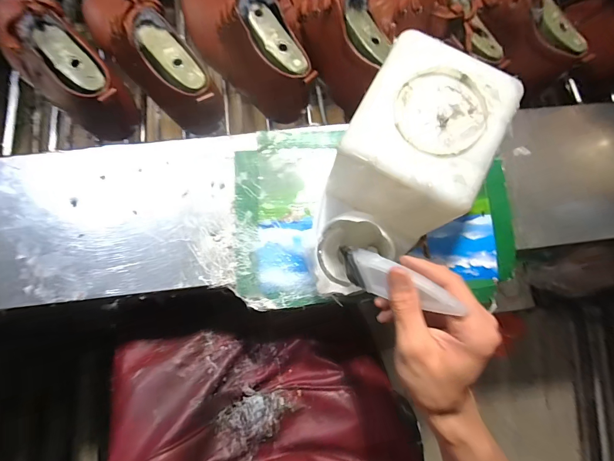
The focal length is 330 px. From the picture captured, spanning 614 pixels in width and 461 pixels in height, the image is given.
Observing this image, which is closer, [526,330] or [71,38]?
[71,38]

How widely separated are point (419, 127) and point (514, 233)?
0.254 metres

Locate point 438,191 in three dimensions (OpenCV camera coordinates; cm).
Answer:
(11.3, -3.3, 28.0)

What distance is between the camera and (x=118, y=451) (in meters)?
0.418

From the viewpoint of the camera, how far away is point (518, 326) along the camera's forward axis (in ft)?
3.543

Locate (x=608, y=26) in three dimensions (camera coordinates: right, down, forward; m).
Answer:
(0.462, -0.313, 0.500)

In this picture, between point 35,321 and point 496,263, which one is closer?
point 496,263

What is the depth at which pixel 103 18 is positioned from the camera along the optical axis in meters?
0.493

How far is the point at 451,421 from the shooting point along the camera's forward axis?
27.6 cm

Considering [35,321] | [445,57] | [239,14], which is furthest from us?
[35,321]

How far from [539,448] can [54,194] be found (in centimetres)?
137.3

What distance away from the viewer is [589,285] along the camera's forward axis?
0.892m

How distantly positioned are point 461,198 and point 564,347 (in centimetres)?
114.2

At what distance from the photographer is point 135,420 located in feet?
1.418

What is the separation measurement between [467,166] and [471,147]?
0.018m

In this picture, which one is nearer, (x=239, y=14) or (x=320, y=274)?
(x=320, y=274)

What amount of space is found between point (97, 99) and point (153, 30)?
11.1 cm

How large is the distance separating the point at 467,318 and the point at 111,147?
1.589ft

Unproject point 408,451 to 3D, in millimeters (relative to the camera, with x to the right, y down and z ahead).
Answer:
(149, 325, 480)

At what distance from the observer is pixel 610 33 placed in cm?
49.6

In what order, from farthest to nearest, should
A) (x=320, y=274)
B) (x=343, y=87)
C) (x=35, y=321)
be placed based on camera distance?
(x=35, y=321), (x=343, y=87), (x=320, y=274)

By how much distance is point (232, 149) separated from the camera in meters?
0.449

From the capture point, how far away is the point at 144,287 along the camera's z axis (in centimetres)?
41.7
